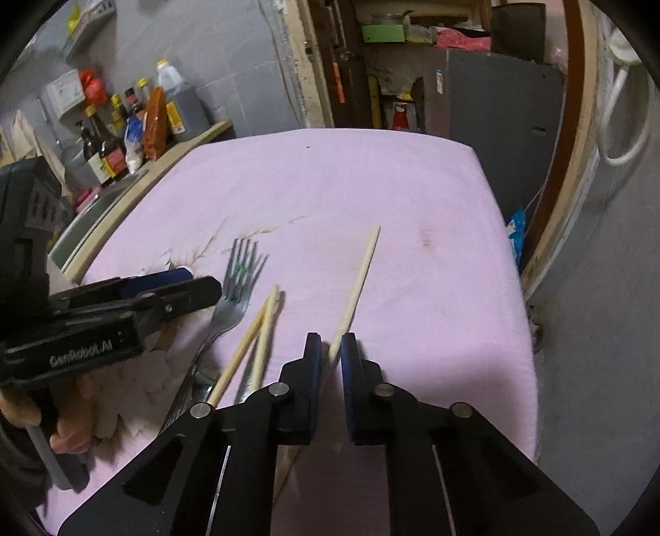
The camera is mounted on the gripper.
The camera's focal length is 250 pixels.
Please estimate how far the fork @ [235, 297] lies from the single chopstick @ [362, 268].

Approximately 8.7 cm

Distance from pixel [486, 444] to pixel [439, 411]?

Approximately 2.1 cm

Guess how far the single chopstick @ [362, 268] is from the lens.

Approximately 15.8 cm

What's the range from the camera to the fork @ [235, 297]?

Approximately 16.4 cm

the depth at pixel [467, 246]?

Approximately 15.2 cm

